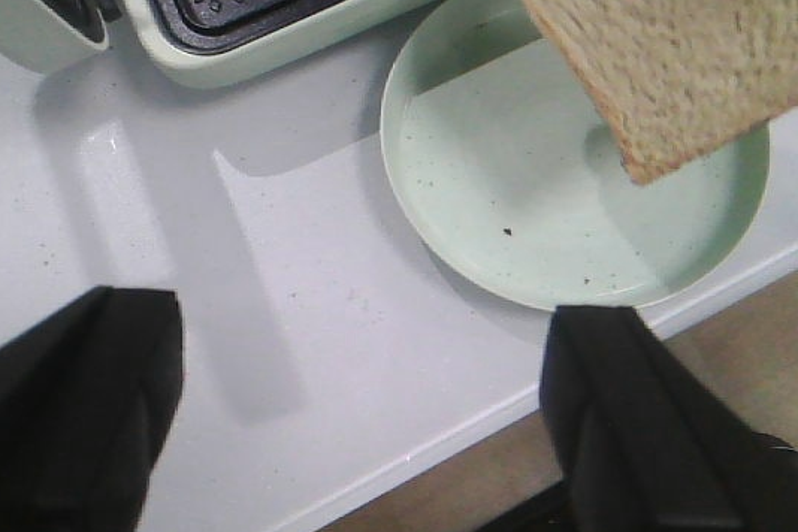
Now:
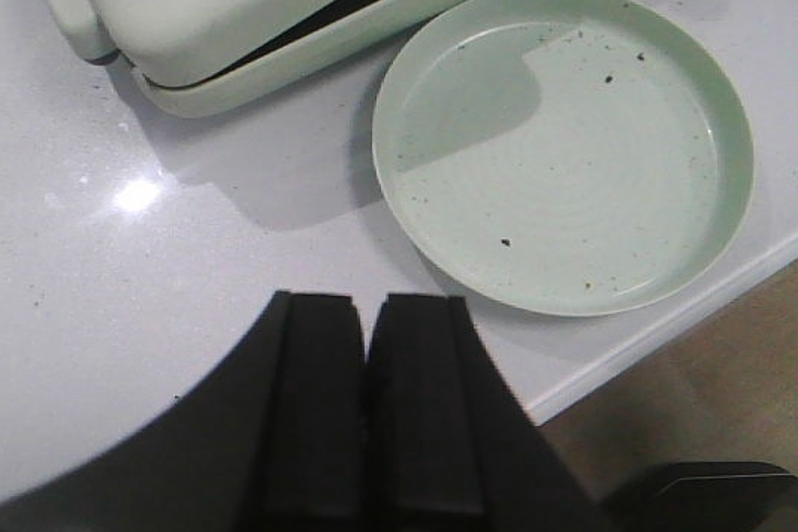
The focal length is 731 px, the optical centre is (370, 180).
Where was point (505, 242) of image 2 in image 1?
[507, 232]
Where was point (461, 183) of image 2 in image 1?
[467, 168]
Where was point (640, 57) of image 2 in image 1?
hidden
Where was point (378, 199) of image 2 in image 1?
[383, 179]
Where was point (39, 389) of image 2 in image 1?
hidden
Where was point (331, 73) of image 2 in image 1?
[344, 46]
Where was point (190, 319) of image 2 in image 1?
[191, 288]
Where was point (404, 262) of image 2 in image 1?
[404, 245]
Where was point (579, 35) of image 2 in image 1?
hidden
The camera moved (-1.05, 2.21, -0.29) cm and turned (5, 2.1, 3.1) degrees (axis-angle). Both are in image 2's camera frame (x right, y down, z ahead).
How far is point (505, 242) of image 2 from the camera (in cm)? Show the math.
Same point in image 1: (507, 232)
Lens distortion: small
With the camera's turn undone = (507, 232) rotated by (-5, -2.1, -3.1) degrees = (485, 289)
Disparity in y = 289 − 242 = 47 px
Pixels from centre = 289 − 180 = 109 px
Depth = (focal length × move down − pixels from centre × move ahead) ÷ disparity = (731 × 2.21 − 109 × (-0.29)) ÷ 47 = (1615.51 − (-31.61)) ÷ 47 = 1647.12 ÷ 47 = 35.0 cm
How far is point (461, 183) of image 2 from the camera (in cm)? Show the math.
Same point in image 1: (467, 168)
Lens distortion: small
With the camera's turn undone = (467, 168) rotated by (-5, -2.1, -3.1) degrees = (441, 227)
Disparity in y = 227 − 183 = 44 px
Pixels from centre = 227 − 180 = 47 px
Depth = (focal length × move down − pixels from centre × move ahead) ÷ disparity = (731 × 2.21 − 47 × (-0.29)) ÷ 44 = (1615.51 − (-13.63)) ÷ 44 = 1629.14 ÷ 44 = 37.0 cm
